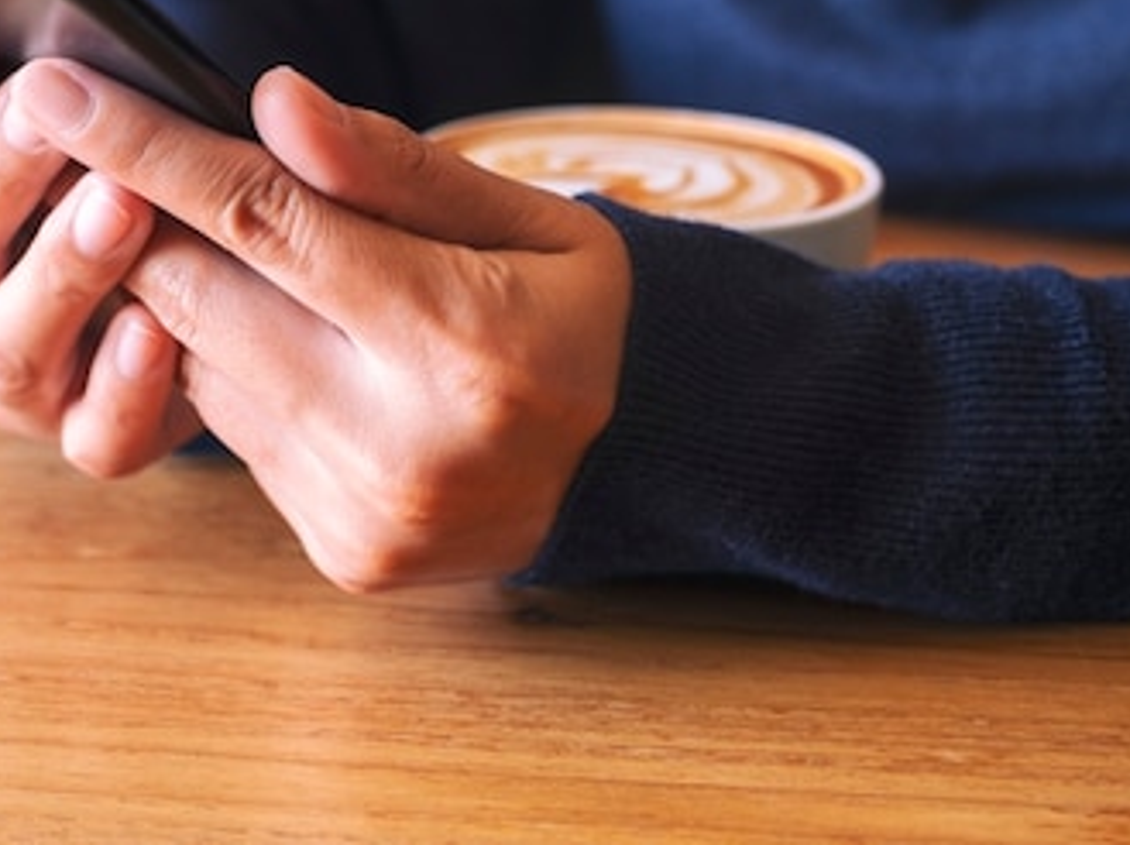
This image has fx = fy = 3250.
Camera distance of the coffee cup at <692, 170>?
28.7 inches
